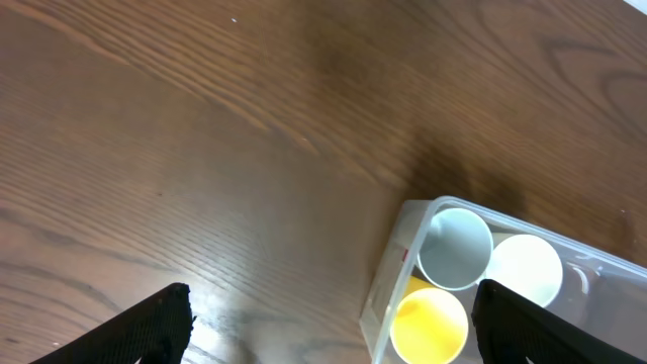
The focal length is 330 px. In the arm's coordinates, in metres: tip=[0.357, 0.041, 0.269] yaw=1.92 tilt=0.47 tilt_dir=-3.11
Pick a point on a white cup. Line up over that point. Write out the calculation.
White cup: at (455, 254)
Where the gripper would land: (286, 208)
Gap right in the picture ≈ 0.180 m
Gap up in the picture ≈ -0.046 m
Picture right, in the arm's axes = (cos(yaw), sin(yaw)) = (cos(1.92), sin(1.92)) = (-0.342, 0.940)
Picture up, in the arm's axes = (-sin(yaw), cos(yaw)) = (-0.940, -0.342)
Move = gap right × picture right + gap up × picture up = 0.180 × (-0.342, 0.940) + (-0.046) × (-0.940, -0.342) = (-0.018, 0.185) m
New position = tip + move = (0.357, 0.041) + (-0.018, 0.185) = (0.339, 0.226) m
Length of the move = √((-0.018)² + 0.185²) = 0.186 m
Lined up already (within 0.02 m)? 0.186 ≥ 0.02, so no
